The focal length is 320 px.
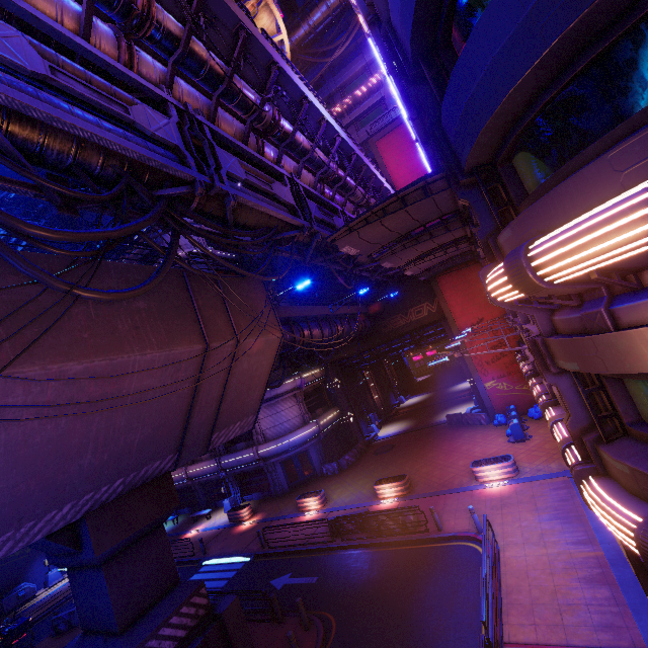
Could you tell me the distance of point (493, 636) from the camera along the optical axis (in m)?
8.66

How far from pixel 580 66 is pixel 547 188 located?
169cm

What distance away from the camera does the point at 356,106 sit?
124 ft

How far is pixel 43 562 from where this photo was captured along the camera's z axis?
94.7 ft

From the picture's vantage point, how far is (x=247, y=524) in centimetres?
2450

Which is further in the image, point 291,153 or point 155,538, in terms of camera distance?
point 291,153

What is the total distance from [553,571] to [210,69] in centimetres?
1860

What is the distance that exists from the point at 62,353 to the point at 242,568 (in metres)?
18.0

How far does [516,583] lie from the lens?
10625 mm

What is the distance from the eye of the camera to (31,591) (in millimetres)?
26500

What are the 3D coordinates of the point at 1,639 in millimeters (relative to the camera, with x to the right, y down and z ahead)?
(-18787, 18374, 18875)

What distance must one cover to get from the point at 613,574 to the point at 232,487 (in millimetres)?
28444

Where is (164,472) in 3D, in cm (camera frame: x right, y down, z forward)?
(-548, 510, 1114)

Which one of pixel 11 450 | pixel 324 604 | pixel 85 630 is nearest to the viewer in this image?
pixel 11 450

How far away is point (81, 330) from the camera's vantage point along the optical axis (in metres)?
7.51

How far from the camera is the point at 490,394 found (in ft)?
84.6

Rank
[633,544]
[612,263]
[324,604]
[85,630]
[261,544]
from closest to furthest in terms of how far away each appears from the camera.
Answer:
[612,263], [633,544], [85,630], [324,604], [261,544]

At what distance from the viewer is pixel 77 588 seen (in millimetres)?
9820

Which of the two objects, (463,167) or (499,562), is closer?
(463,167)

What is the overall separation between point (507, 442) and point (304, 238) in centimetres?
1871

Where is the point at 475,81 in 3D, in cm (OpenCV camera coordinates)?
(264, -424, 566)

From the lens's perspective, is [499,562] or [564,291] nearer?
[564,291]

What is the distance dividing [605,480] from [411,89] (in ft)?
32.3
